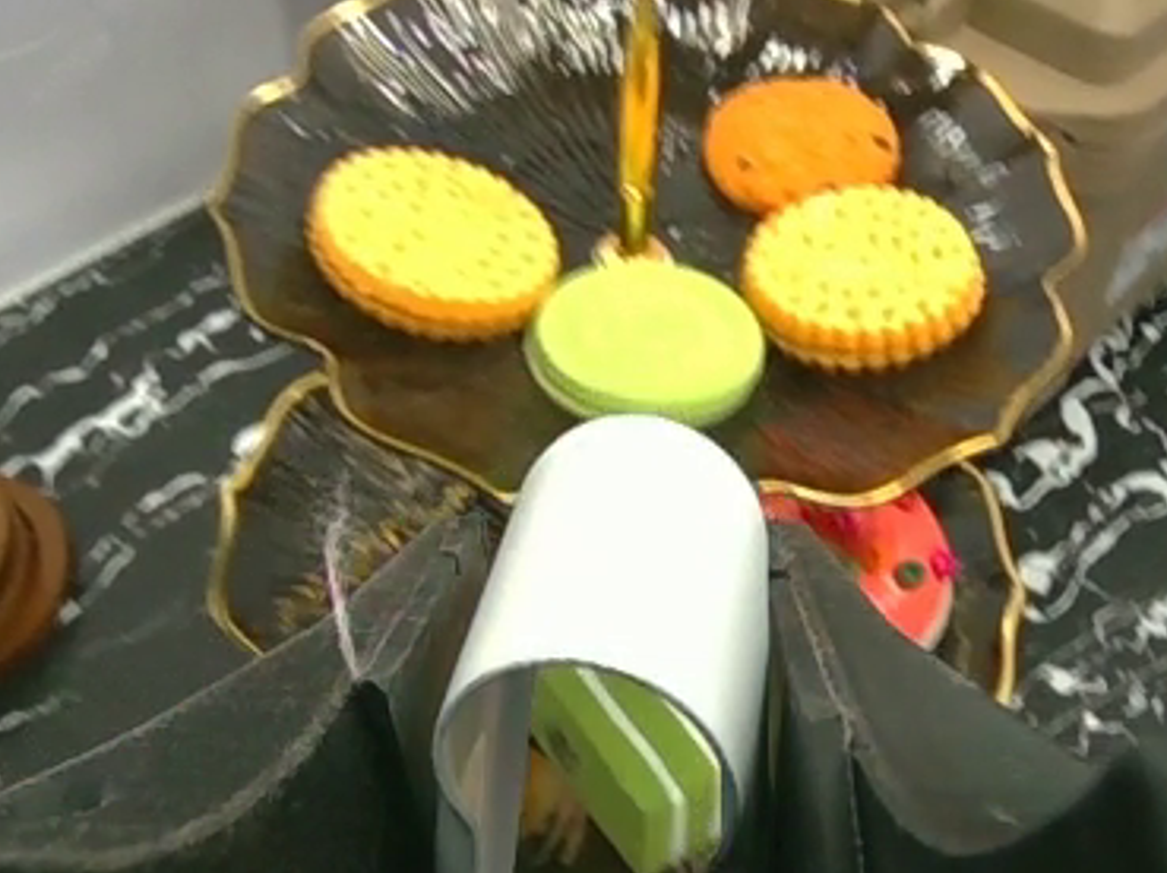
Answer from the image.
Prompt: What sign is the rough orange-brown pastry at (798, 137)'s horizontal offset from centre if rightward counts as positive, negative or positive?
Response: positive

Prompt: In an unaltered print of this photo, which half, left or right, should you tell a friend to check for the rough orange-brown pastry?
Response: right

